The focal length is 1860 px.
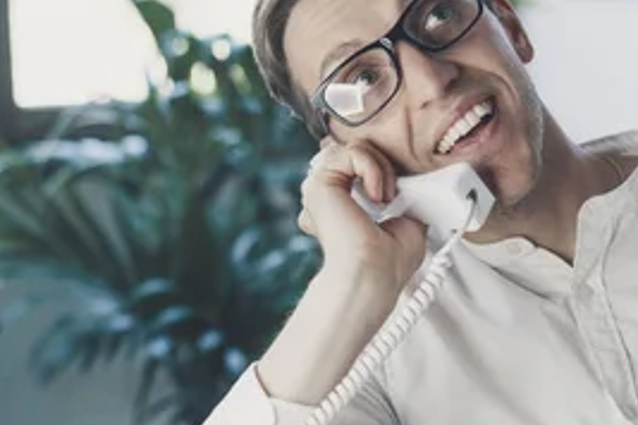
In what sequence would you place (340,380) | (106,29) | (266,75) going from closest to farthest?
(340,380), (266,75), (106,29)

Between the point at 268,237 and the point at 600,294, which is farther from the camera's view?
the point at 268,237

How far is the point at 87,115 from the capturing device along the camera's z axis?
3381 mm

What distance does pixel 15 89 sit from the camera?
11.4ft

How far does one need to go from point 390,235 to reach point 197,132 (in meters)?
1.53

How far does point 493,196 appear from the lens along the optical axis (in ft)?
5.05

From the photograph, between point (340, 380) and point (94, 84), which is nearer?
point (340, 380)

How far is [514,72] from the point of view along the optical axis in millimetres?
1595

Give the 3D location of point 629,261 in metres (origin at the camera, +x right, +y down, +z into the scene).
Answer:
(0.27, 0.04, 1.59)

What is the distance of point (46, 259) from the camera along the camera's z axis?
10.1ft

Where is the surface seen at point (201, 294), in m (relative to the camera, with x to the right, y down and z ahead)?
(-0.19, 0.13, 3.00)

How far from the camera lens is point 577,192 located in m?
1.63

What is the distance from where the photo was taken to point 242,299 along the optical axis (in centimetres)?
299

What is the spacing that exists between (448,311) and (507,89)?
195 millimetres

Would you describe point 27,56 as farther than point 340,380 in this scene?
Yes

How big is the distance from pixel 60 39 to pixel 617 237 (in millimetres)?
2082

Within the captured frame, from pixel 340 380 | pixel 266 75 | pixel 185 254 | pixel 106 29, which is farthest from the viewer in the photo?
pixel 106 29

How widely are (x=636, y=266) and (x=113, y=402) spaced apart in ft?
6.87

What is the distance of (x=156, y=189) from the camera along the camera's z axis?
302 cm

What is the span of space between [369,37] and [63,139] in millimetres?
1994

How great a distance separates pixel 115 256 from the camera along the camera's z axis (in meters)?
3.04

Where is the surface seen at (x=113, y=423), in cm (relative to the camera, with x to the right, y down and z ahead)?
(-39, 40, 355)

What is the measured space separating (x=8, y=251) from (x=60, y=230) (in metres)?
0.10
